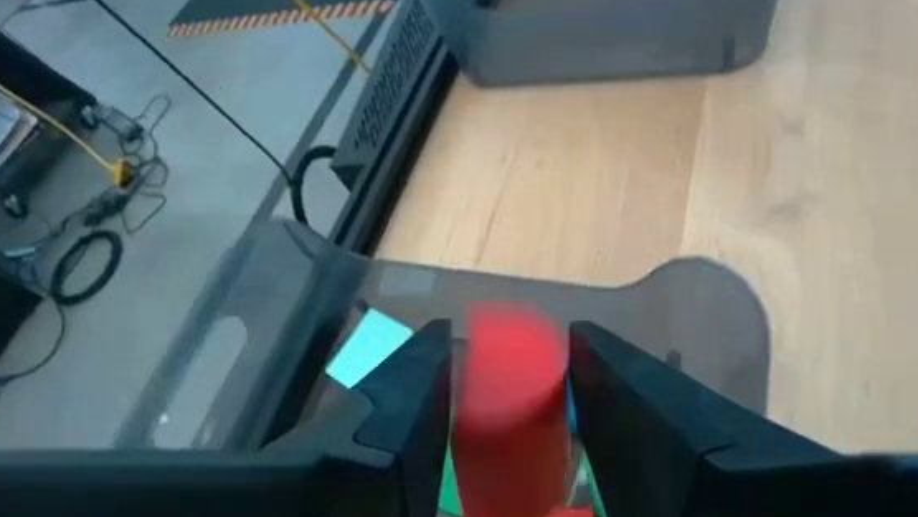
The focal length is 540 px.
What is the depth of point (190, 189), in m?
1.894
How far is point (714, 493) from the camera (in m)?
0.056
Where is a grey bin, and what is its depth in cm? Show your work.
Pixel: (619, 17)
Endpoints: (433, 21), (771, 21)
Size in the image = 771 - 433 = 338 px
Physical size ≈ 18.2 cm
Distance from the camera = focal length × physical size / size in the image = 540 × 18.2 / 338 = 29.1 cm
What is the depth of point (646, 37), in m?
0.283
